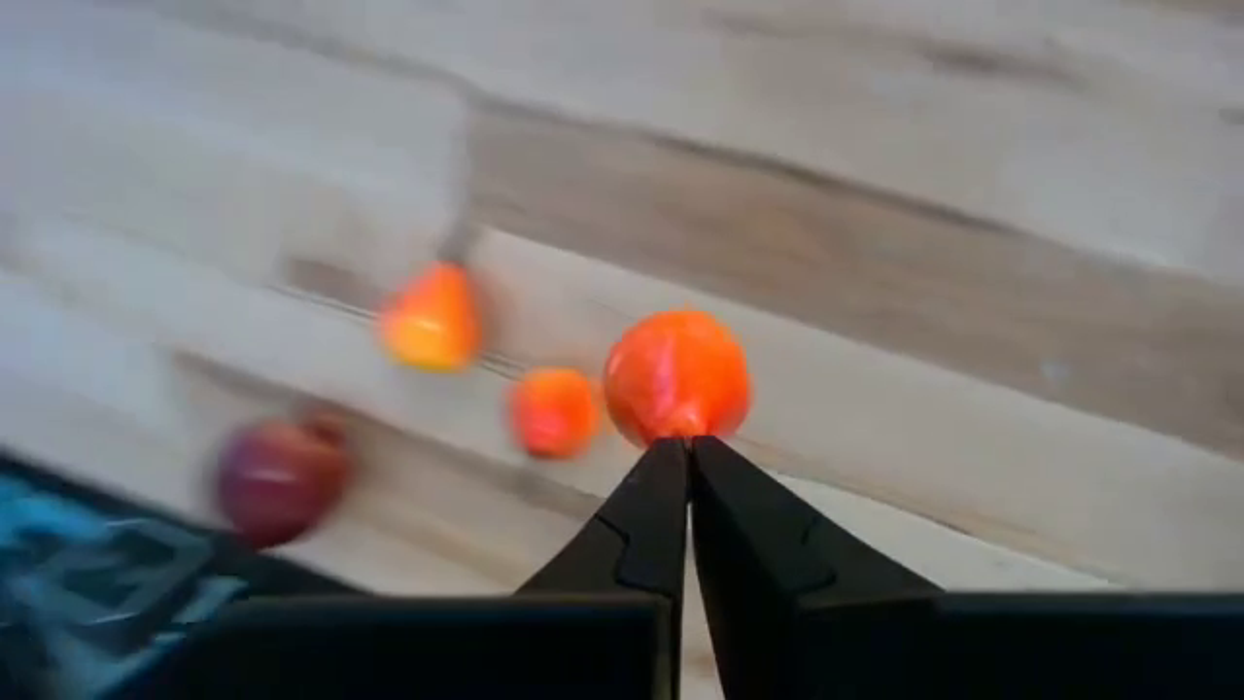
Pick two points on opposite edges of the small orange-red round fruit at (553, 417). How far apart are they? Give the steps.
Actual size ≈ 3.0 cm
Edge pixels: (553, 368), (553, 457)
Size in the image = 457 - 368 = 89 px
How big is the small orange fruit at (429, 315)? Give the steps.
Actual size ≈ 3.3 cm
Edge pixels: (429, 269), (429, 370)
Size in the image = 370 - 269 = 101 px
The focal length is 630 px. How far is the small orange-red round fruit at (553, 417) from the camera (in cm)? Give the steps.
Depth = focal length * actual size / size in the image = 630 * 3.0 / 89 = 21.2 cm
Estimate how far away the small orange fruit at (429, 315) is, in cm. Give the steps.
Depth = focal length * actual size / size in the image = 630 * 3.3 / 101 = 20.6 cm
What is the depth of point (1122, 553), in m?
0.198
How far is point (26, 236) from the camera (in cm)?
25.5
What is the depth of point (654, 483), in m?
0.085
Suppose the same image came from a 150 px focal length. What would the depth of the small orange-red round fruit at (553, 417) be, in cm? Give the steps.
Depth = focal length * actual size / size in the image = 150 * 3.0 / 89 = 5.1 cm
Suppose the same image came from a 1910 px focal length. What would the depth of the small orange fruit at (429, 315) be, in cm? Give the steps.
Depth = focal length * actual size / size in the image = 1910 * 3.3 / 101 = 62.4 cm
